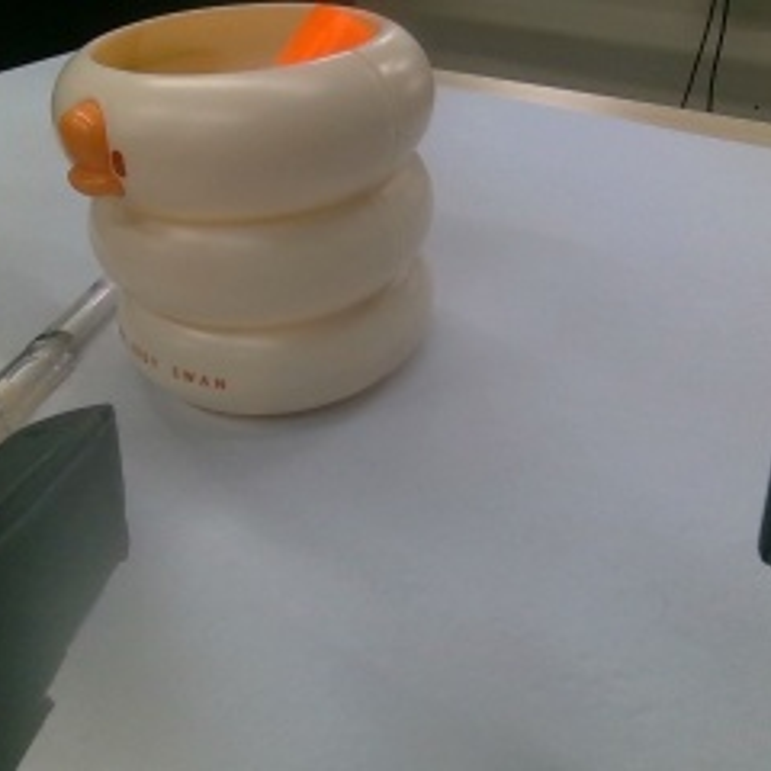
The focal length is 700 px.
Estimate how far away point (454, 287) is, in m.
0.267
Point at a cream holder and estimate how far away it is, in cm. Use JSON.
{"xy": [248, 171], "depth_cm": 16.0}
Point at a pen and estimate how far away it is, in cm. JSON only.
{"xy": [11, 393], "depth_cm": 21.6}
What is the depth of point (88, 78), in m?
0.164
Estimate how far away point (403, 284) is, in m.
0.210
